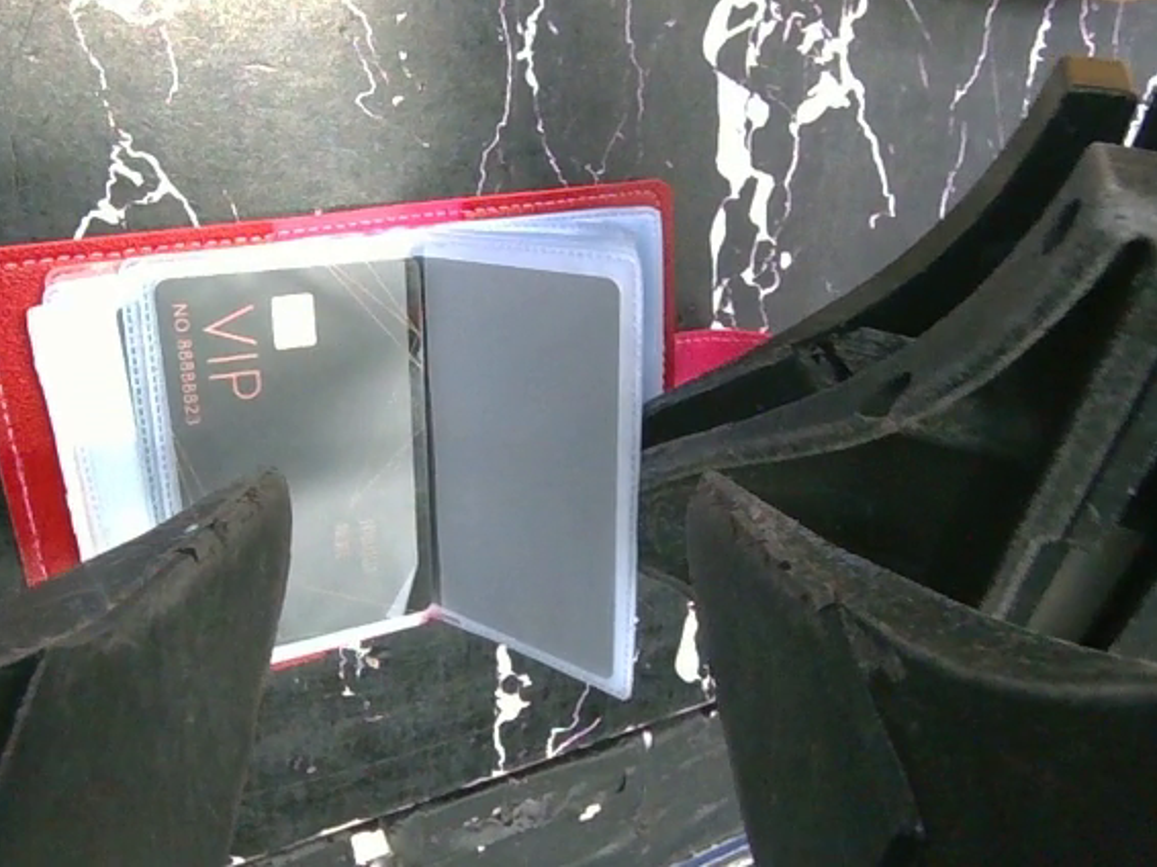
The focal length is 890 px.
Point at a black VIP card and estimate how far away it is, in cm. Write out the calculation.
Position in the image: (289, 344)
Edge pixels: (177, 464), (424, 445)
Apparent size = √((424 − 177)² + (464 − 445)²) = 248 px
True size ≈ 5.3 cm
Depth = focal length × true size ÷ apparent size = 890 × 5.3 ÷ 248 = 19.0 cm
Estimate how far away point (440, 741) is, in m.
0.243
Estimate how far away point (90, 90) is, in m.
0.163
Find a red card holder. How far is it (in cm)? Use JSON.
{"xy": [1, 275], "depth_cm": 16.2}
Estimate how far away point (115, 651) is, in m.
0.082
